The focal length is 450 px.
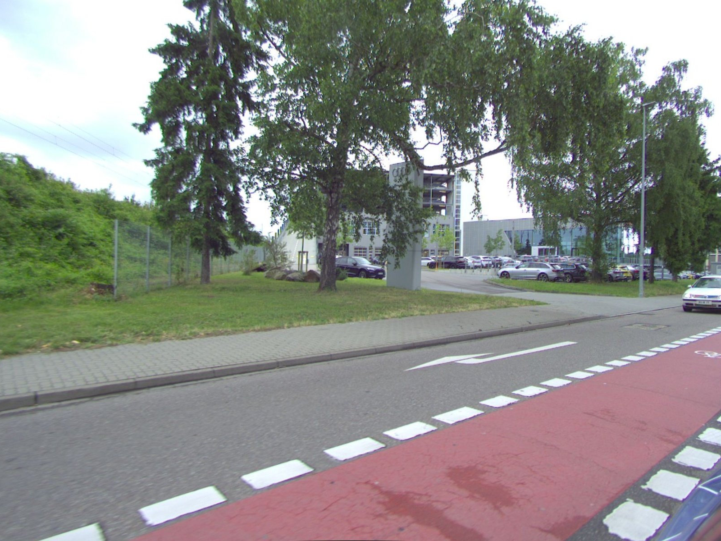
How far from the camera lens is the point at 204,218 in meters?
16.2

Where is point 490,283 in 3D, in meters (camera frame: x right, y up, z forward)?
(8.97, -0.84, 31.02)

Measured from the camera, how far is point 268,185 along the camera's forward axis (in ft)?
61.1

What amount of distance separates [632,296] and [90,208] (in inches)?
1330

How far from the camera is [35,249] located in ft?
60.4

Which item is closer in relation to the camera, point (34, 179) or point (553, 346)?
point (553, 346)

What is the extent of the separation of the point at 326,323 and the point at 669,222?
2649 cm

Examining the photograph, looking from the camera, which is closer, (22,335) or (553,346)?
(22,335)

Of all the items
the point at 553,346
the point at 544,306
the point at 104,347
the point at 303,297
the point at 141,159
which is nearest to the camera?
the point at 104,347

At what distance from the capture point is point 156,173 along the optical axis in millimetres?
16610

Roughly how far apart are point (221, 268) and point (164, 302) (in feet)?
50.4

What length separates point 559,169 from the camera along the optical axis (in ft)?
94.4

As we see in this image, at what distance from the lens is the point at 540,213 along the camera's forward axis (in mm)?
29527

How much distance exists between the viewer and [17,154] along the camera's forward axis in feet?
86.2

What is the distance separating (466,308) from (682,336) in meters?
5.72

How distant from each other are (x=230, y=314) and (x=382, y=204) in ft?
34.7

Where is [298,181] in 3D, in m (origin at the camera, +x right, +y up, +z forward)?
(-2.08, 2.89, 14.96)

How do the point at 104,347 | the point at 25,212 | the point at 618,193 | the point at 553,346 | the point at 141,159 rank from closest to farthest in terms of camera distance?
the point at 104,347, the point at 553,346, the point at 141,159, the point at 25,212, the point at 618,193

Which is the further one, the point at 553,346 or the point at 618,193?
the point at 618,193

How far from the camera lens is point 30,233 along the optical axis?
18905 mm

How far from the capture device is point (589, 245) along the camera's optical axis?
30.3 metres

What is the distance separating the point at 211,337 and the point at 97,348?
6.00 feet

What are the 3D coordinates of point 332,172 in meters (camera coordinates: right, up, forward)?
(-1.01, 3.35, 15.90)
